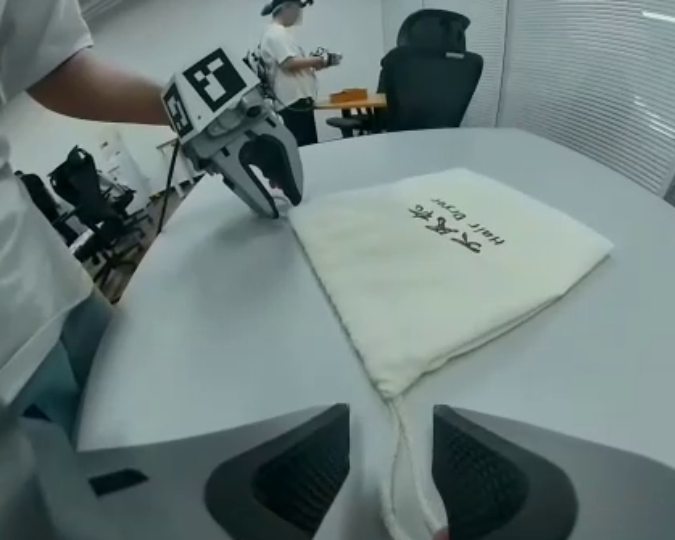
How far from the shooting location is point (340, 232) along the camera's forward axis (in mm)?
255

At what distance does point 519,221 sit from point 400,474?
0.877 ft

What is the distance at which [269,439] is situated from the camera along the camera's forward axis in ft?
0.202

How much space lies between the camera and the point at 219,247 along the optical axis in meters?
0.302

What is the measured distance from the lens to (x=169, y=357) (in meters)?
0.190

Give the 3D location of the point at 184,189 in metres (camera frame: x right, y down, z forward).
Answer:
(-2.262, -1.178, 3.396)

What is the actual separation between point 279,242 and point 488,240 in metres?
0.222

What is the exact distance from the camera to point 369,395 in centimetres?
13.4

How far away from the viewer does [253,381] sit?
0.159m

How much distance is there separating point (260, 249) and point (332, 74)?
347.9 cm

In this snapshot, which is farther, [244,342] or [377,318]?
[244,342]

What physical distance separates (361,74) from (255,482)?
372.2 centimetres

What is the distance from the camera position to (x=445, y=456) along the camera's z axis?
0.081 metres

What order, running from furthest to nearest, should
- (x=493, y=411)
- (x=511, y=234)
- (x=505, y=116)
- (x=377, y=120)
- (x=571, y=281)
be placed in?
(x=377, y=120) → (x=505, y=116) → (x=511, y=234) → (x=571, y=281) → (x=493, y=411)

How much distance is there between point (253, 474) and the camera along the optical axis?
4.6cm

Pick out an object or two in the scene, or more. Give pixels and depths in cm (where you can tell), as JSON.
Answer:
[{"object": "office chair", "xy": [432, 70], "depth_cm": 71.5}, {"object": "person", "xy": [290, 45]}]

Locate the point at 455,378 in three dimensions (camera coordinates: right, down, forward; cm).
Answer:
(7.0, 6.6, 12.8)

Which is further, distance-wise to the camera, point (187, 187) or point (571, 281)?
point (187, 187)
